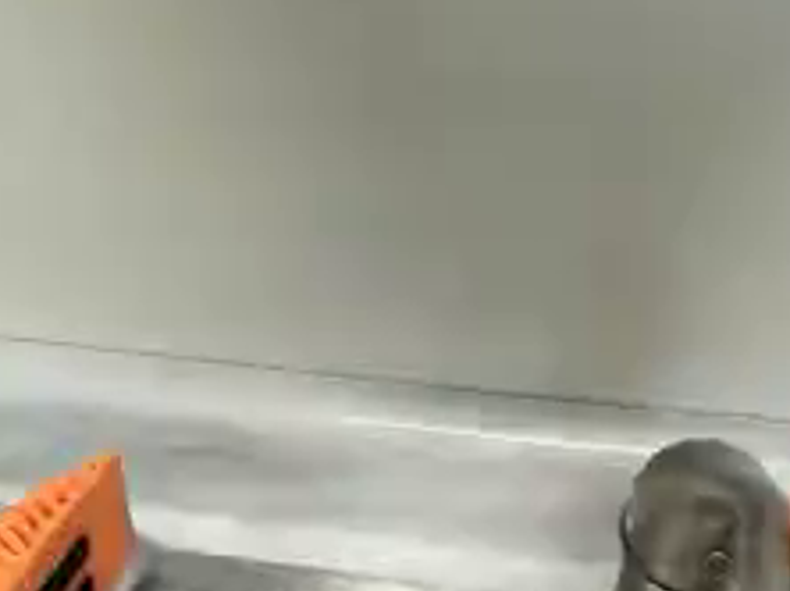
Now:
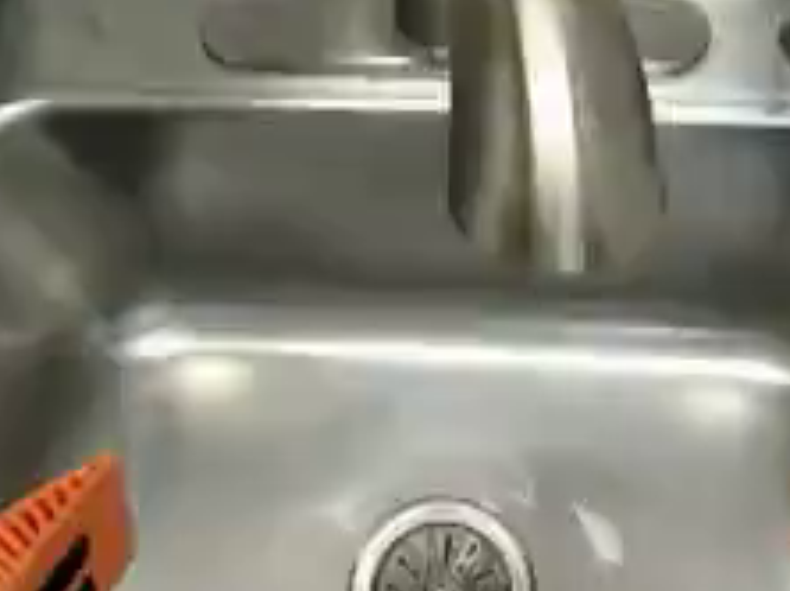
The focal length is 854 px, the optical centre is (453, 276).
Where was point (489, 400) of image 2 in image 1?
out of view
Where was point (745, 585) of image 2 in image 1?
out of view
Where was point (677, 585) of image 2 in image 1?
out of view
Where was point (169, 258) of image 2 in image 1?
out of view
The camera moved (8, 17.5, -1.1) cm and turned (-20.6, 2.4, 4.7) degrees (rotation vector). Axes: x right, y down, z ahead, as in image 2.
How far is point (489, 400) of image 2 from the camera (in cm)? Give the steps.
Same point in image 1: out of view, so can't triangulate
Depth ≈ 54.8 cm
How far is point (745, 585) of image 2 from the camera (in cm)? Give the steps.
Same point in image 1: out of view, so can't triangulate
Depth ≈ 49.0 cm
